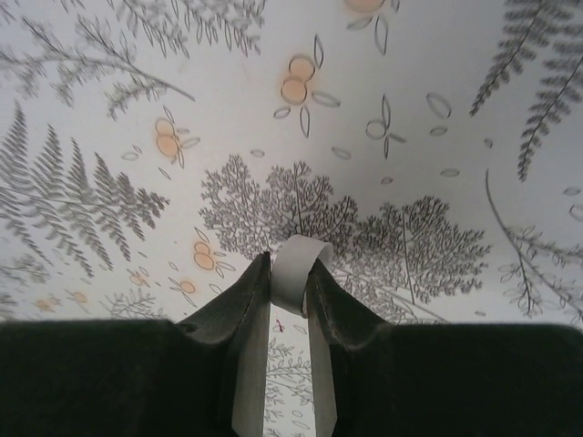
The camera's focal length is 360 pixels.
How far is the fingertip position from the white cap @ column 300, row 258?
12 mm
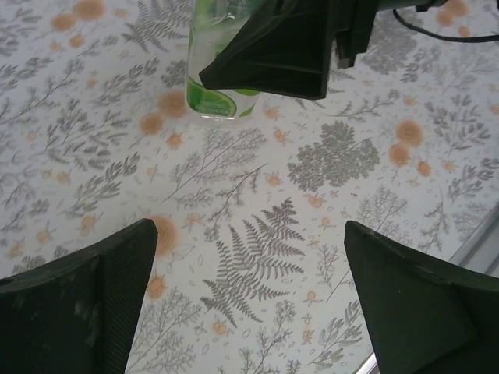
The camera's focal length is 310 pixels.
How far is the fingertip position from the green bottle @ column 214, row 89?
106 mm
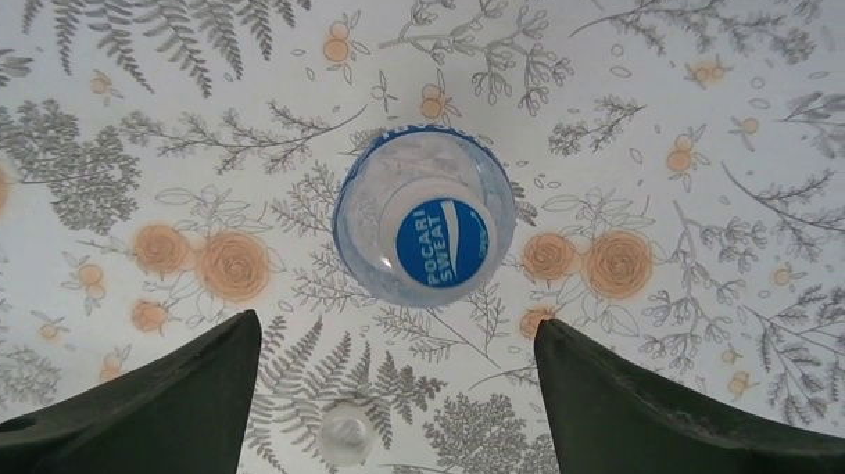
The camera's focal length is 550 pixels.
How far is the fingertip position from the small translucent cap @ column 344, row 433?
196 mm
